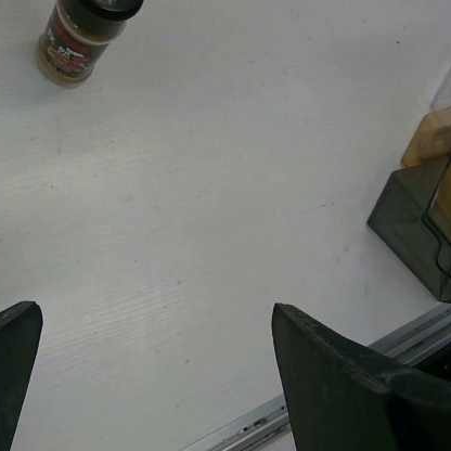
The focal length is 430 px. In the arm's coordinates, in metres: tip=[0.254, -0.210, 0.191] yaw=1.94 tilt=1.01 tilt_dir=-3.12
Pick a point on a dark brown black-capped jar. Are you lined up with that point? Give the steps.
Dark brown black-capped jar: at (82, 27)
Where the gripper would land if it went straight down: (51, 295)
Gap right in the picture ~ -0.003 m
Gap up in the picture ~ 0.146 m
Picture right, in the arm's axes = (cos(yaw), sin(yaw)) = (cos(1.94), sin(1.94)) = (-0.361, 0.933)
Picture up, in the arm's axes = (-sin(yaw), cos(yaw)) = (-0.933, -0.361)
Move = gap right * picture right + gap up * picture up = -0.003 * (-0.361, 0.933) + 0.146 * (-0.933, -0.361) = (-0.135, -0.056) m
Goal = tip + move = (0.254, -0.210) + (-0.135, -0.056) = (0.119, -0.266) m
Length of the move = sqrt((-0.135)**2 + (-0.056)**2) = 0.146 m
Lined up (within 0.02 m)? 0.146 >= 0.02, so no
